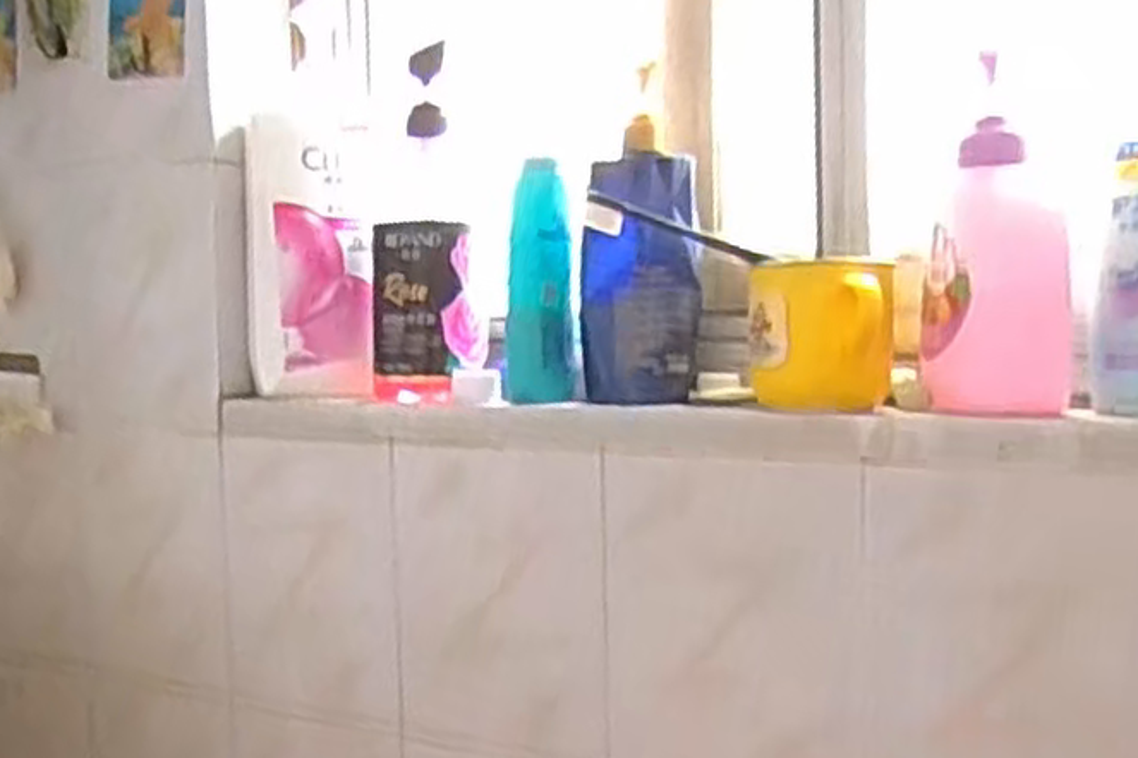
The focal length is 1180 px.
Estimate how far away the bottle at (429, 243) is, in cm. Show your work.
Opposite edges: (429, 44), (429, 403)
Real size ≈ 24.8 cm
Apparent size = 403 − 44 = 359 px
Depth = focal length × real size / apparent size = 1180 × 24.8 / 359 = 81.5 cm
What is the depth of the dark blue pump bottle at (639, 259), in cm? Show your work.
Opposite edges: (641, 108), (641, 405)
Real size ≈ 18.7 cm
Apparent size = 405 − 108 = 297 px
Depth = focal length × real size / apparent size = 1180 × 18.7 / 297 = 74.3 cm
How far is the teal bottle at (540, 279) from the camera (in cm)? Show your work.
Opposite edges: (540, 157), (540, 404)
Real size ≈ 16.2 cm
Apparent size = 404 − 157 = 247 px
Depth = focal length × real size / apparent size = 1180 × 16.2 / 247 = 77.4 cm
